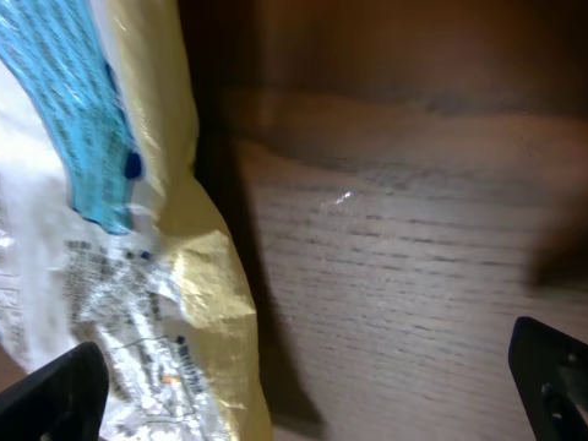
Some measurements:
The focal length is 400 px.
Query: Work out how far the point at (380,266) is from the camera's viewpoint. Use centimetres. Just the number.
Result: 12
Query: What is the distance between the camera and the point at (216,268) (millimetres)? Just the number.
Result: 120
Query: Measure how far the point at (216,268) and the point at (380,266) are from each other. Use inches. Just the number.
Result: 2
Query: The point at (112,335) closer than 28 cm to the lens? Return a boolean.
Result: True
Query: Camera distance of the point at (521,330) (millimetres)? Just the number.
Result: 89
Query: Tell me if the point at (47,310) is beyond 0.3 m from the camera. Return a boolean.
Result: False
